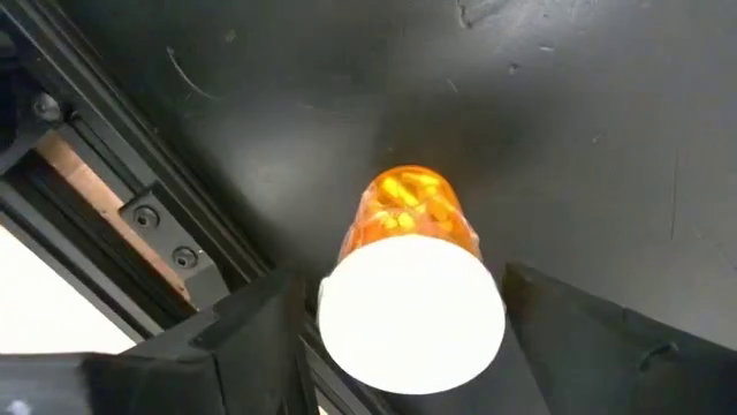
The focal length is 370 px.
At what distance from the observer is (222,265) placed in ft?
0.42

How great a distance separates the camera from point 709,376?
1.89 inches

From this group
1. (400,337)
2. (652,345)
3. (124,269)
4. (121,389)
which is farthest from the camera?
(124,269)

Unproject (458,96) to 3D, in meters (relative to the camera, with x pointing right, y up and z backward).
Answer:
(0.028, 0.037, -0.120)

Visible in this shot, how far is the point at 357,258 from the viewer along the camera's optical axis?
0.256 ft

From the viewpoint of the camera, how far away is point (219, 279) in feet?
0.41

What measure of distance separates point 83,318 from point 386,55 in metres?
0.15

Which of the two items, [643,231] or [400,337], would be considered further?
[643,231]

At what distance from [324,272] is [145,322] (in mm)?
69

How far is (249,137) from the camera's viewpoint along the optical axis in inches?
5.11

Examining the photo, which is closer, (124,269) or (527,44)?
(527,44)

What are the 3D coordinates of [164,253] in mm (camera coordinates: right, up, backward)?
(-70, -14, -124)

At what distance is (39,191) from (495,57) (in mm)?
153

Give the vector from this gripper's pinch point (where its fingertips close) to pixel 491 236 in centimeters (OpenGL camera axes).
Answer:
(3.6, 0.9, -3.4)

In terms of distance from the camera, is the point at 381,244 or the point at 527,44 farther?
the point at 527,44

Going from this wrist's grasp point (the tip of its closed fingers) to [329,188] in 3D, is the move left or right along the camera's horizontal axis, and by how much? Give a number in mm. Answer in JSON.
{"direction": "left", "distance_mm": 26}

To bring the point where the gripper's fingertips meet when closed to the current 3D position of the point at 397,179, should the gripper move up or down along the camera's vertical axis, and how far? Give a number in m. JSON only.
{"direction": "up", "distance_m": 0.029}

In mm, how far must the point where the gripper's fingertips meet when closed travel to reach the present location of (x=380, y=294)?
33

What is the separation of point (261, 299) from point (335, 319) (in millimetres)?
16

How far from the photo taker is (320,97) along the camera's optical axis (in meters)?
0.12

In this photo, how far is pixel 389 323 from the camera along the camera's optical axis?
0.08 meters

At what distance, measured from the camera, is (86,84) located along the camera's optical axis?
0.372 feet

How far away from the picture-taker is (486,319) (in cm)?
8.1

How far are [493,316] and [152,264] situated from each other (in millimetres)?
122

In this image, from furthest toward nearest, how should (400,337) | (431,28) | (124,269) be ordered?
(124,269) > (431,28) > (400,337)

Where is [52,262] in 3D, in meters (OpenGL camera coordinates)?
(-0.109, -0.018, -0.126)
